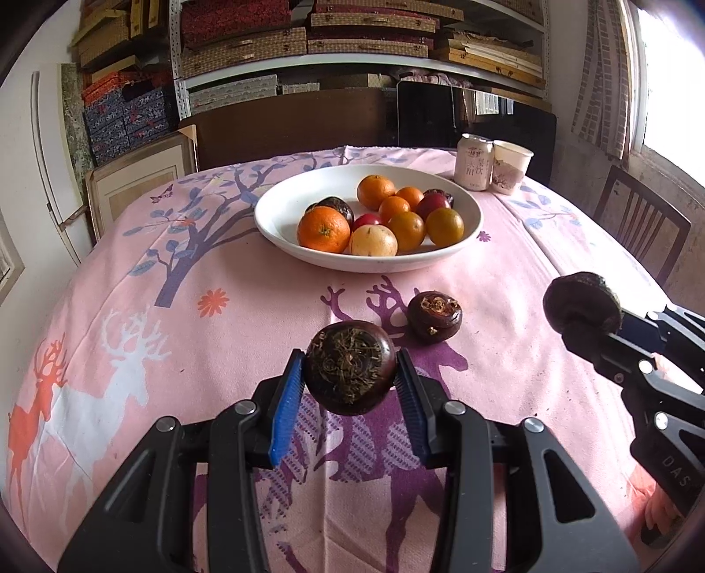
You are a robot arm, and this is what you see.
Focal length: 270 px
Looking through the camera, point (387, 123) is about 1003 mm away.
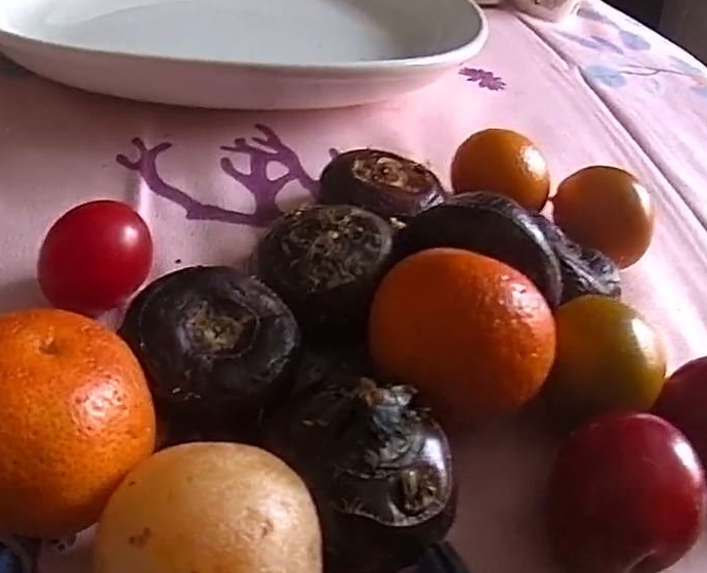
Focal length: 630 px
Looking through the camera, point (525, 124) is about 298 mm away.
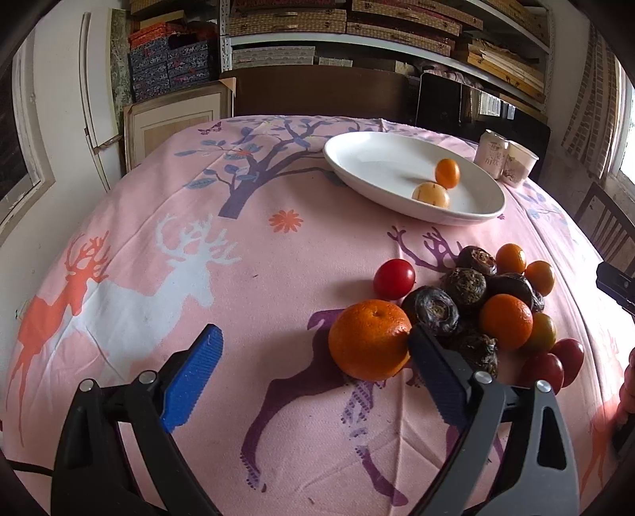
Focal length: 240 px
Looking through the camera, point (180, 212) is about 231 mm away.
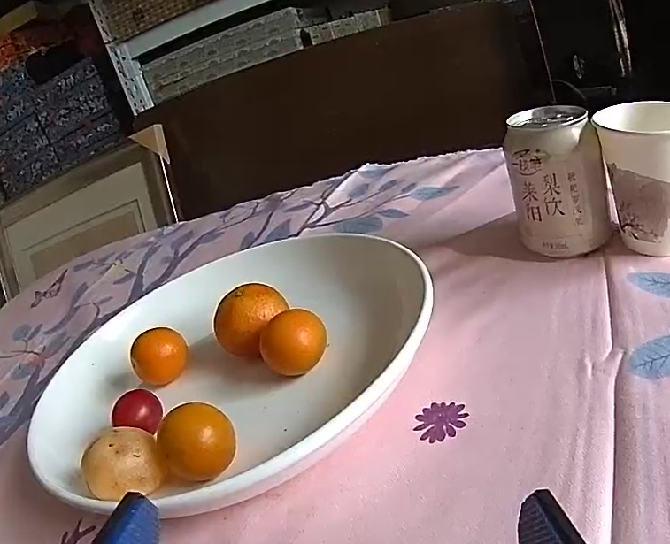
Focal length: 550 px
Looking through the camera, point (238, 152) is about 1210 mm away.
